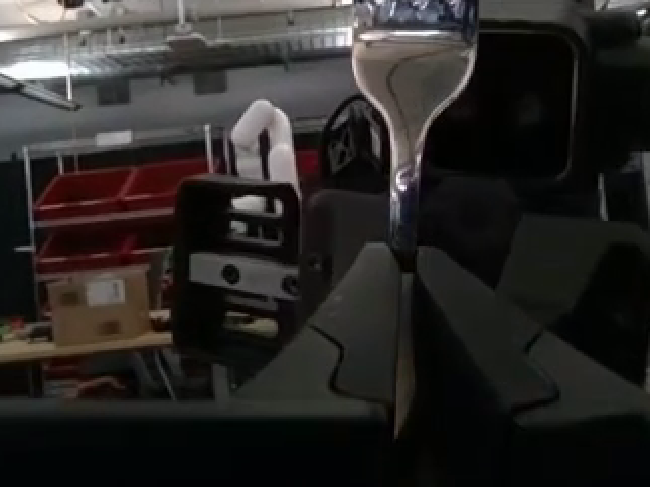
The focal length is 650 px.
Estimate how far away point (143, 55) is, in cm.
503.8
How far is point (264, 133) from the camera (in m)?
2.82
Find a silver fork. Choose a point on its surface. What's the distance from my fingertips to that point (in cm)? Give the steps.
Where the fingertips would meet: pixel (415, 284), depth ≈ 11.0 cm
Silver fork: pixel (415, 25), depth ≈ 10.7 cm
Forward = object depth − fingertip depth = 10.7 − 11.0 = -0.3 cm
Right of the fingertips ≈ 0.0 cm
Down from the fingertips ≈ -4.3 cm
Total distance = √(forward² + right² + down²) = √((-0.3)² + 0.0² + (-4.3)²) = 4.3 cm
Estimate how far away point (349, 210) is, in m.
0.17
